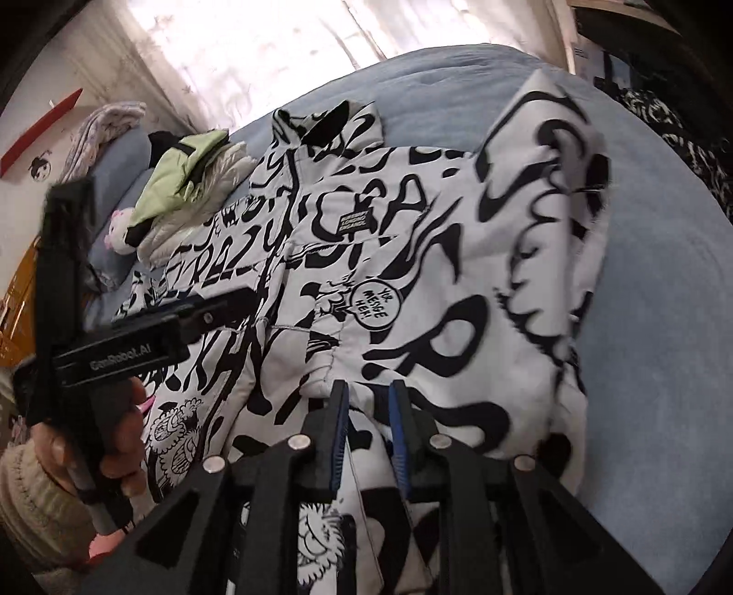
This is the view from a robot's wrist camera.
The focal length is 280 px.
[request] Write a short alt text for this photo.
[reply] Black-and-white patterned garment on a blue bed
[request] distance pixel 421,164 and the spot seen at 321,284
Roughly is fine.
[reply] approx. 8in
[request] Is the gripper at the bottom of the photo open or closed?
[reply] The gripper is slightly open, with a gap between its two fingers.
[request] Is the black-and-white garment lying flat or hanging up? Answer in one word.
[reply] Lying
